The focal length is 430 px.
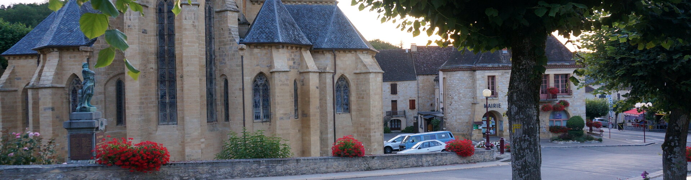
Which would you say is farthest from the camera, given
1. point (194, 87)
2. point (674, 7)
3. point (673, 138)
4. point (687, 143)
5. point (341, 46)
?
point (687, 143)

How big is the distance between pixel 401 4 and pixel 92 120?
963 centimetres

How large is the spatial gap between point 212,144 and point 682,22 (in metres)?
16.1

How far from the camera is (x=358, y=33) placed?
23.1 metres

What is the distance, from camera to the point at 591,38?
11.2 metres

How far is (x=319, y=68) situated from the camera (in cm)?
2108

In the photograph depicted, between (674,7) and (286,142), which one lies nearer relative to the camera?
(674,7)

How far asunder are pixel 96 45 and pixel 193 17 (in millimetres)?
4307

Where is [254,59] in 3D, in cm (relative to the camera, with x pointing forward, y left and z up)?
(1836, 390, 129)

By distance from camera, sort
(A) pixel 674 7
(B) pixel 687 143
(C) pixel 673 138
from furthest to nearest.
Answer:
(B) pixel 687 143
(C) pixel 673 138
(A) pixel 674 7

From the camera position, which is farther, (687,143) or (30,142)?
(687,143)

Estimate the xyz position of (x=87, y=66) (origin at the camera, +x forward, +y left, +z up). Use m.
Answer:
(11.77, 7.11, 0.64)

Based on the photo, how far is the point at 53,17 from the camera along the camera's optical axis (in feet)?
74.5

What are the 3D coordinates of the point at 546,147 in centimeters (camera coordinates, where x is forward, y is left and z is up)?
(2677, -1262, -360)

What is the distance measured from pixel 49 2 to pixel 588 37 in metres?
12.0

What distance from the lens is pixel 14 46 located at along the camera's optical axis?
20609 mm

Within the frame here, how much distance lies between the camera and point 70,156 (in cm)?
1134

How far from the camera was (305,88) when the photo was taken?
1973 centimetres

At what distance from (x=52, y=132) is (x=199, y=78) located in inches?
248

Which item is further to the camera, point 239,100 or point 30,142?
point 239,100

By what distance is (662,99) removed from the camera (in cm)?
991

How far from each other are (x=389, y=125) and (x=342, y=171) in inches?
1251

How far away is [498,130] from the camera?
108 ft
